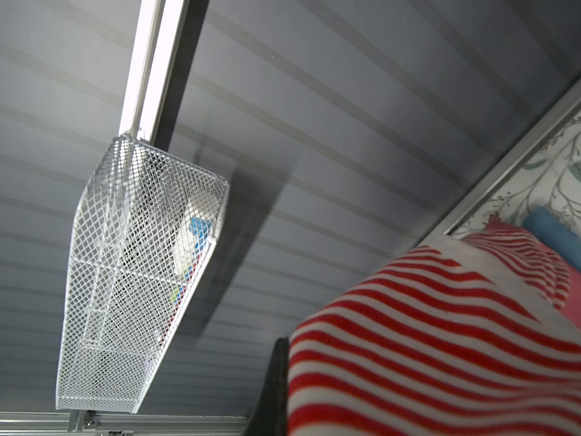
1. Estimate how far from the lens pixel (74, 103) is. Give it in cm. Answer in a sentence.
Along the camera's viewing axis, pixel (74, 103) is 25.8 centimetres out.
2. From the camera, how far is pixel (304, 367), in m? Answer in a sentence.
Measured from the camera, pixel (304, 367) is 0.073 metres away.
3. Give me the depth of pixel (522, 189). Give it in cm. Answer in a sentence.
The range from the camera to pixel (522, 189) is 31.0 centimetres.
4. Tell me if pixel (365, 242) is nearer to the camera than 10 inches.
no
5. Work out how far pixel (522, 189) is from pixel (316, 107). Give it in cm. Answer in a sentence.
The vector from pixel (522, 189) to pixel (316, 107) has a length of 28.9 centimetres.
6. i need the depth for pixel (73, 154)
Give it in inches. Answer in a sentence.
Pixel (73, 154) has a depth from the camera of 11.3 inches.
